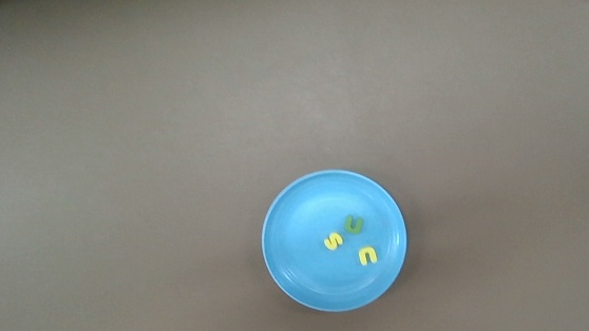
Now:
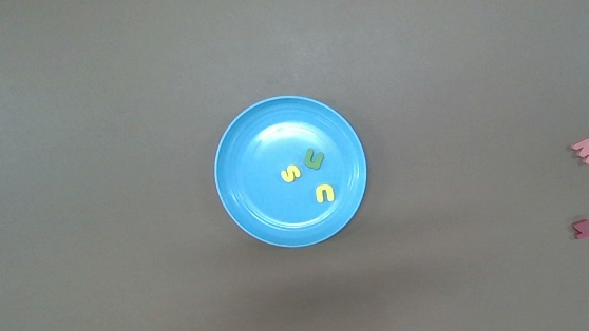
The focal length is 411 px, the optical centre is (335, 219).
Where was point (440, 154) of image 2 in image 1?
[473, 205]
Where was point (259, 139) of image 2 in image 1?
[299, 212]
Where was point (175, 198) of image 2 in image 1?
[226, 276]
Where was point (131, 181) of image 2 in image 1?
[184, 265]
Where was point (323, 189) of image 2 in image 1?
[366, 251]
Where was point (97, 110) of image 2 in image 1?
[147, 203]
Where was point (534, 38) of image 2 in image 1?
[550, 86]
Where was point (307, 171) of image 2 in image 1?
[349, 236]
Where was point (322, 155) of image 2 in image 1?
[361, 220]
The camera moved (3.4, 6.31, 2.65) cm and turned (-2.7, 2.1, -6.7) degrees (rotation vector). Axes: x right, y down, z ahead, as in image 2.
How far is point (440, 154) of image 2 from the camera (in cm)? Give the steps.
Same point in image 1: (473, 205)
Lens distortion: small
With the camera's turn undone = (473, 205) rotated by (2.7, -2.1, 6.7) degrees = (458, 201)
Disparity in y = 201 - 154 = 47 px
Pixels from centre = 201 - 219 = -18 px
Depth = (focal length * move down - pixels from centre * move ahead) / disparity = (411 * 6.31 - (-18) * 2.65) / 47 = (2593.41 - (-47.7)) / 47 = 2641.11 / 47 = 56.2 cm
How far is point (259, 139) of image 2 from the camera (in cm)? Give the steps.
Same point in image 1: (299, 212)
Lens distortion: small
With the camera's turn undone = (299, 212) rotated by (2.7, -2.1, 6.7) degrees = (286, 188)
Disparity in y = 188 - 139 = 49 px
Pixels from centre = 188 - 219 = -31 px
Depth = (focal length * move down - pixels from centre * move ahead) / disparity = (411 * 6.31 - (-31) * 2.65) / 49 = (2593.41 - (-82.15)) / 49 = 2675.56 / 49 = 54.6 cm
